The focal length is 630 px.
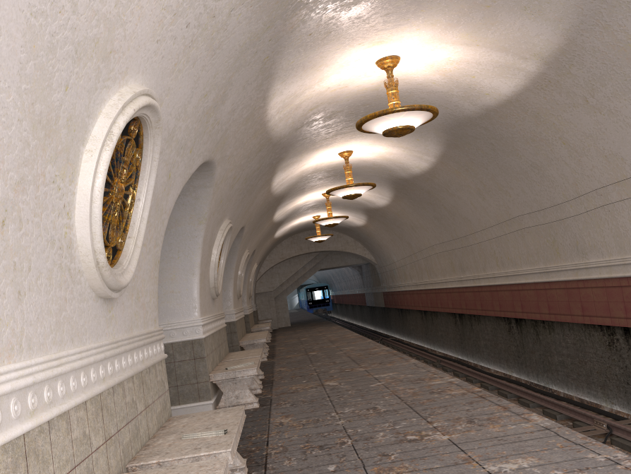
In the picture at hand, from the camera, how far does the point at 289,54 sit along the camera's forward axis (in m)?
6.11

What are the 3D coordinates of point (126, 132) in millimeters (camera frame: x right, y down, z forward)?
(-1195, -660, 3975)

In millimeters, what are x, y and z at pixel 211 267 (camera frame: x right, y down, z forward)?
(-1500, 438, 9014)

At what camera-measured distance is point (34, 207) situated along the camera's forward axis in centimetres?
255

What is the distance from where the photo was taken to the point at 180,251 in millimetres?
7814

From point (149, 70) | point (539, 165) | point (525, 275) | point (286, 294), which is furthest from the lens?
point (286, 294)

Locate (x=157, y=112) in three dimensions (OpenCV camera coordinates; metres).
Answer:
(-0.94, -0.74, 3.76)

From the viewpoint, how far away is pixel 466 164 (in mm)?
11361

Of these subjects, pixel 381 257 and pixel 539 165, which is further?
pixel 381 257

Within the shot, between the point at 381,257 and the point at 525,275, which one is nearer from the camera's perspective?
the point at 525,275

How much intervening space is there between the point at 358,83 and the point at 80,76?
5.91 m

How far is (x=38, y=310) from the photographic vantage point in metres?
2.60

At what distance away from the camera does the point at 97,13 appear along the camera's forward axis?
271 cm

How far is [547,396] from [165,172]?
8628mm

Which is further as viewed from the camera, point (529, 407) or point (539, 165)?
point (529, 407)

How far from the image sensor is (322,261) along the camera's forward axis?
29.1 meters

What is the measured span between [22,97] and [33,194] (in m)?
0.41

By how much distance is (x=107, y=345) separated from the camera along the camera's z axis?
11.7 feet

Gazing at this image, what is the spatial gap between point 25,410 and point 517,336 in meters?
11.6

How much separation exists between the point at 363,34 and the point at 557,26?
6.43 feet

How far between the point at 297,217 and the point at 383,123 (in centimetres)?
1360

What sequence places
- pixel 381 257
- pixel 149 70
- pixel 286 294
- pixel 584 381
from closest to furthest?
pixel 149 70
pixel 584 381
pixel 381 257
pixel 286 294

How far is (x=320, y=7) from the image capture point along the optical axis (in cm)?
552
